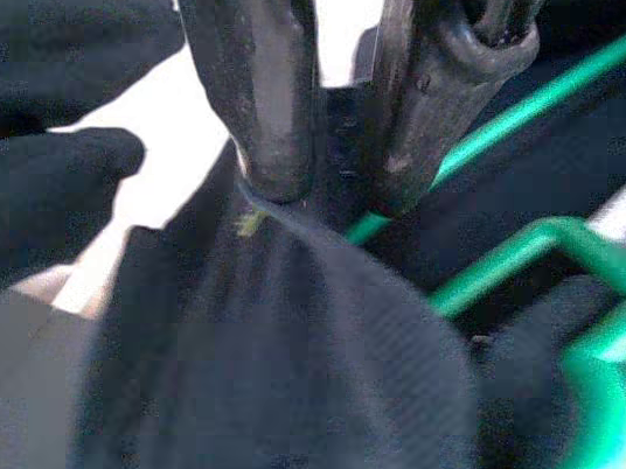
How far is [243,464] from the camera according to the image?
82 millimetres

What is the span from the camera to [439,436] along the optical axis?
0.065 meters

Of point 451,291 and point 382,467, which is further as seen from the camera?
point 451,291

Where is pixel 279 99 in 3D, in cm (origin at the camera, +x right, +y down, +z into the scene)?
(-0.5, -1.8, 6.4)

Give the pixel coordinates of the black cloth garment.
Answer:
(269, 358)

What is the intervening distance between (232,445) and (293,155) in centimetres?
5.4

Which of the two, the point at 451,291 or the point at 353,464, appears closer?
the point at 353,464

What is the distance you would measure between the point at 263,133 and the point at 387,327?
36mm

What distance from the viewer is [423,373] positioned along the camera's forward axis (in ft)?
0.226

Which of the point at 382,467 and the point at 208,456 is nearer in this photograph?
the point at 382,467

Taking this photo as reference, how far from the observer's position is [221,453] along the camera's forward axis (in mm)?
86

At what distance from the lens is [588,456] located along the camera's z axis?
7.2 cm

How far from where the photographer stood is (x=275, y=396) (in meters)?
0.086

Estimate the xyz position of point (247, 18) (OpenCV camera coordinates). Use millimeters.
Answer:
(-8, -26, 56)

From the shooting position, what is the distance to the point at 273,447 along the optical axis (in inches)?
3.17

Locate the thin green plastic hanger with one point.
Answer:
(613, 260)

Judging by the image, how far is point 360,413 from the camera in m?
0.071
